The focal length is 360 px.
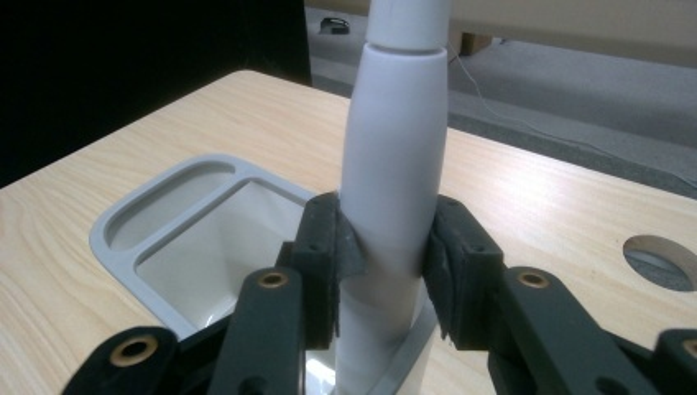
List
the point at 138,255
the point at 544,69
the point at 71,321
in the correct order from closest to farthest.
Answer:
the point at 138,255 → the point at 71,321 → the point at 544,69

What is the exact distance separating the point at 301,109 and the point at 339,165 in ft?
0.416

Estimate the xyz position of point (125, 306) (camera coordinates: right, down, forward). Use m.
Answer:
(-0.161, 0.080, 0.258)

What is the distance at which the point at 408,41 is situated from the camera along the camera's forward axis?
0.216ft

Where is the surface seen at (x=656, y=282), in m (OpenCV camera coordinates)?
(0.220, 0.061, 0.252)

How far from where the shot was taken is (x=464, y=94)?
1783 millimetres

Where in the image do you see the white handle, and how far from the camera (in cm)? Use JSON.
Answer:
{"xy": [393, 165], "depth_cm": 7.5}

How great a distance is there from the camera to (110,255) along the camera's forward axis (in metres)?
0.145

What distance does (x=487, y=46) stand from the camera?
7.138ft

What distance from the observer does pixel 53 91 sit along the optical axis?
0.709 metres

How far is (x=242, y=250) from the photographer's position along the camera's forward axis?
0.733 feet

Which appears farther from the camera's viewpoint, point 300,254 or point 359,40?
point 359,40

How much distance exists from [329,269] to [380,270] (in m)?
0.019

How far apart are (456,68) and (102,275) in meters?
2.049

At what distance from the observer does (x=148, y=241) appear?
0.151 metres

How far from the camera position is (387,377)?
0.285 feet

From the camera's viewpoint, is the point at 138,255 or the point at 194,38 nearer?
the point at 138,255

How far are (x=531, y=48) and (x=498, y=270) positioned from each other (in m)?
2.481
